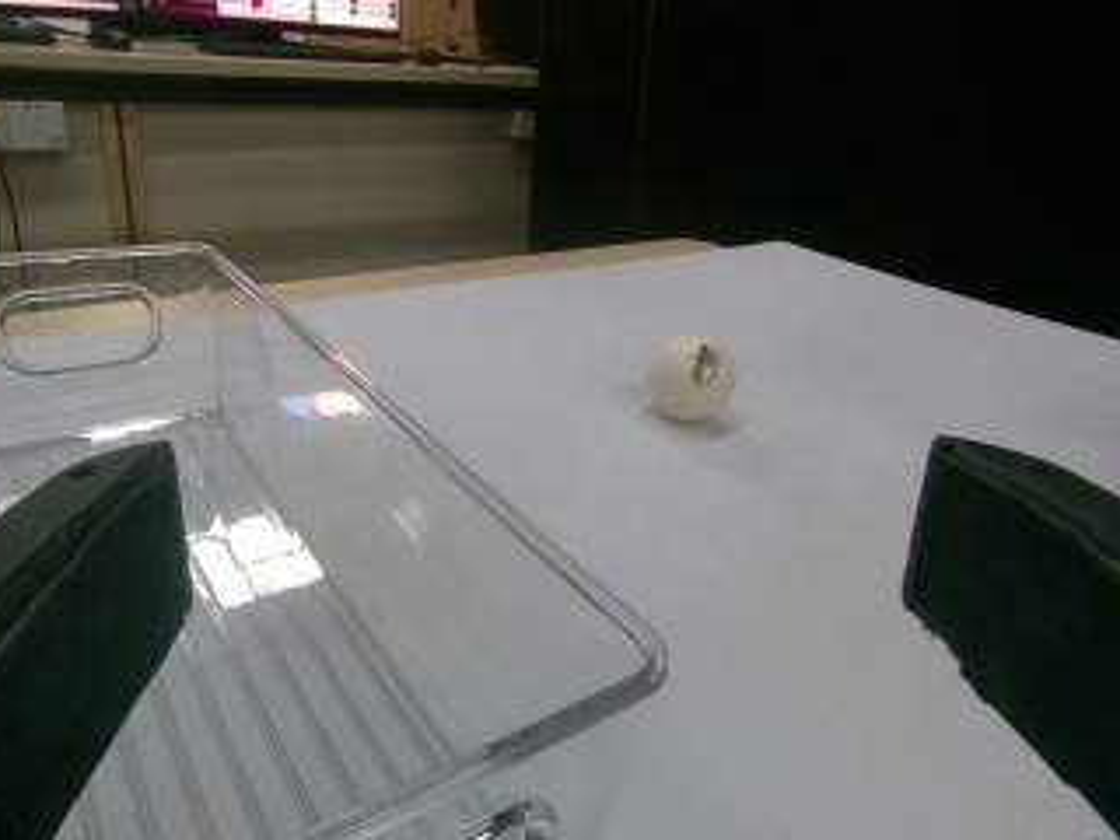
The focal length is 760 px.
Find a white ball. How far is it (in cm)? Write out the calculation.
Location: (694, 369)
Opposite edges: (649, 379), (733, 379)
Apparent span = 733 - 649 = 84 px
Physical span ≈ 3.6 cm
Distance = focal length × physical span / apparent span = 760 × 3.6 / 84 = 32.6 cm
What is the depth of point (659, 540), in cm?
27.2
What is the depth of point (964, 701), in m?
0.215
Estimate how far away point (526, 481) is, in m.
0.301
